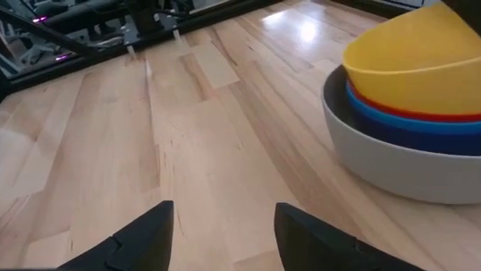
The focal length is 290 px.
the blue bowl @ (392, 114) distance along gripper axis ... 81 mm
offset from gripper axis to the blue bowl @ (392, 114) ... right: 107 mm, up: 21 mm
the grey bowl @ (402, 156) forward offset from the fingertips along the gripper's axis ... 67 mm
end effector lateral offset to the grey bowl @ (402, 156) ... right: 110 mm
